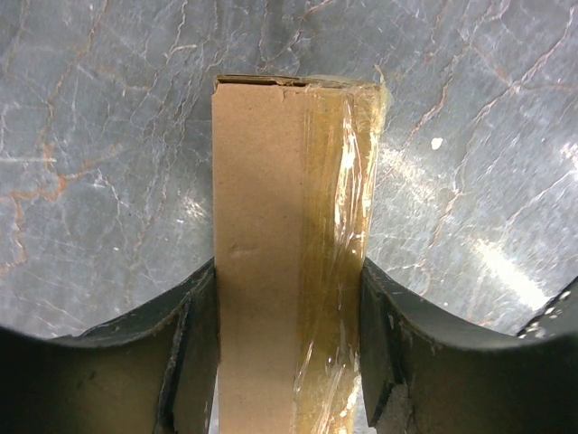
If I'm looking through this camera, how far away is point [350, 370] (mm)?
That's 127 millimetres.
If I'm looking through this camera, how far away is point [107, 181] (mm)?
That's 194 millimetres.
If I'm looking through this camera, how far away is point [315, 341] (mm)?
That's 125 millimetres.
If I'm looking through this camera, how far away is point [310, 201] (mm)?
That's 116 millimetres.
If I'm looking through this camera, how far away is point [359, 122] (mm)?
That's 112 millimetres.
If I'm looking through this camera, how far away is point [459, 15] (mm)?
That's 194 millimetres.
